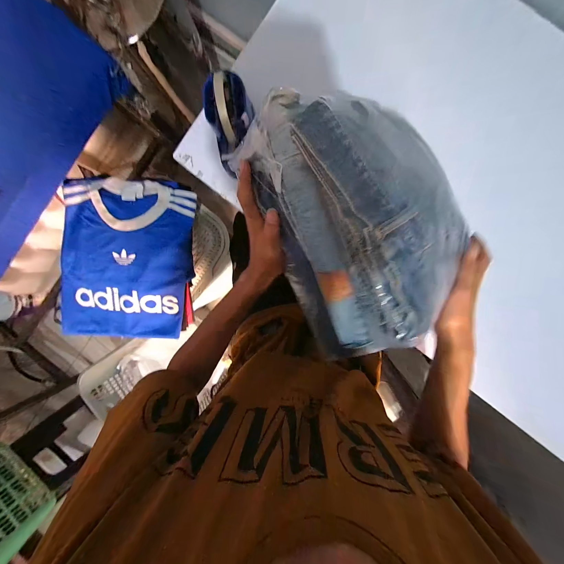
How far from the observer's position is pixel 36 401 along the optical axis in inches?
45.54

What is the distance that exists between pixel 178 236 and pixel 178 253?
38 mm

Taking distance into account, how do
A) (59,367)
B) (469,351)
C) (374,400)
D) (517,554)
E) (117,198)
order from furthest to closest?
(59,367), (117,198), (374,400), (469,351), (517,554)

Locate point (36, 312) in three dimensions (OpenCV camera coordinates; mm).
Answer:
(-1253, 155, 1210)

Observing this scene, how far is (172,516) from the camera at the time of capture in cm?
17.9

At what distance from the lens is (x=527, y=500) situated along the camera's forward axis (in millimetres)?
885

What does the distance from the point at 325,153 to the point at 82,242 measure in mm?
582

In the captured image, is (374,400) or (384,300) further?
(374,400)

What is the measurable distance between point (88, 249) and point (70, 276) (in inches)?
3.56

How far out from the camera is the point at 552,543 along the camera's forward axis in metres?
0.804

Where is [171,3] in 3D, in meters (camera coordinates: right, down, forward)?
(-0.287, -0.720, 0.614)

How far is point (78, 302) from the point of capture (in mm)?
558

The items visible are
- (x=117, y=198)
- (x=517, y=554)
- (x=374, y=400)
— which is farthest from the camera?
(x=117, y=198)

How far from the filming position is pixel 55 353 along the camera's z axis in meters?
1.295

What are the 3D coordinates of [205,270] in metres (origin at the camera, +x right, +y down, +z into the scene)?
(-0.217, -0.032, 0.671)

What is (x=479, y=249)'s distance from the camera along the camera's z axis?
31.4 cm

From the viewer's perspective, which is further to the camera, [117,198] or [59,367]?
[59,367]

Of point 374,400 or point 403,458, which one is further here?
point 374,400

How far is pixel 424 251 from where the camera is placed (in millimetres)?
253

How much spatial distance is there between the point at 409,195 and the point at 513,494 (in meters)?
1.360

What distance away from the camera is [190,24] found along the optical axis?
70.1 cm

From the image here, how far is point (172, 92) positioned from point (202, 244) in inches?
22.11

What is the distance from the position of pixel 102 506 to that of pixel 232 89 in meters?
0.550
